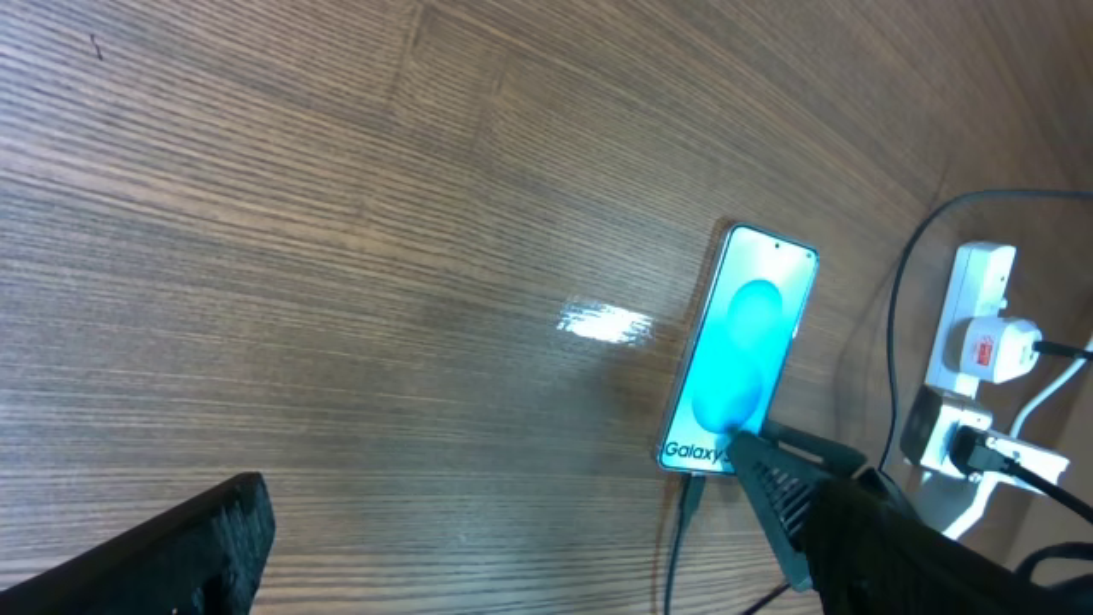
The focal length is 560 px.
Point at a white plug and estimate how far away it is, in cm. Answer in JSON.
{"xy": [999, 356], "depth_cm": 42.8}
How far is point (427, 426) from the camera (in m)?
0.243
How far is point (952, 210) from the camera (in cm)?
43.3
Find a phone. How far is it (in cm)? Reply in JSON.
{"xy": [764, 270], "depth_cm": 31.8}
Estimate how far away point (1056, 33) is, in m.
0.446
